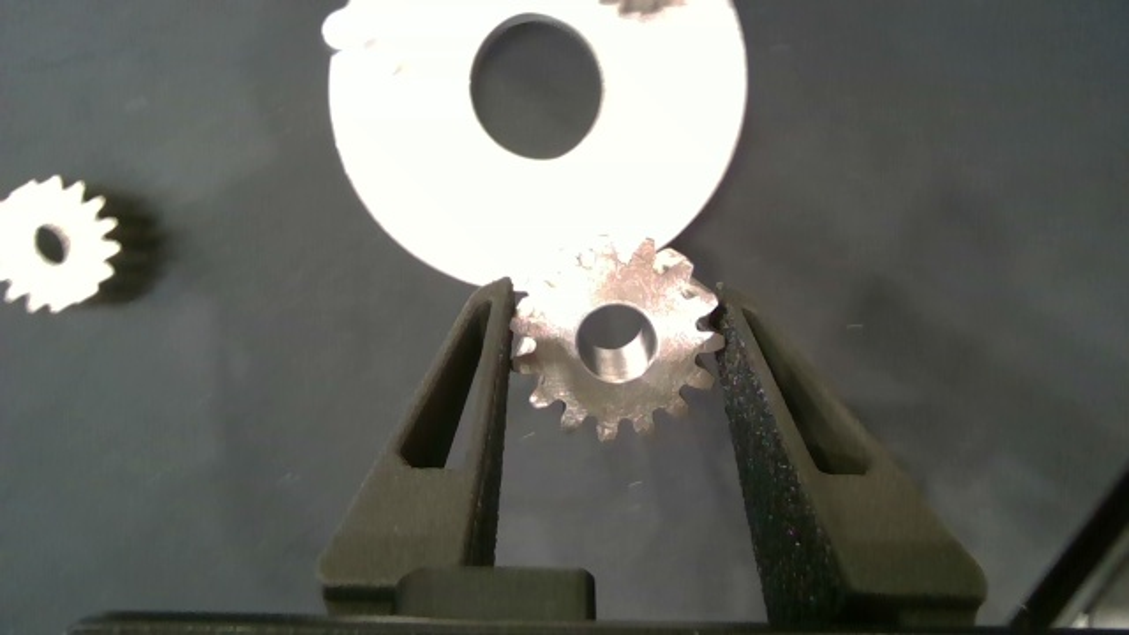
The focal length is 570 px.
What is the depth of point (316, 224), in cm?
20.6
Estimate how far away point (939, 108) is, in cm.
19.7
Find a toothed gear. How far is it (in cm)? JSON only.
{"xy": [44, 205], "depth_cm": 18.4}
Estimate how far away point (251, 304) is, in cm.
20.8
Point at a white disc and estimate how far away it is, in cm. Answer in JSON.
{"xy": [484, 209], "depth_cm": 19.8}
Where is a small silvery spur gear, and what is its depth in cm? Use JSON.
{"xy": [618, 376], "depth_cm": 11.4}
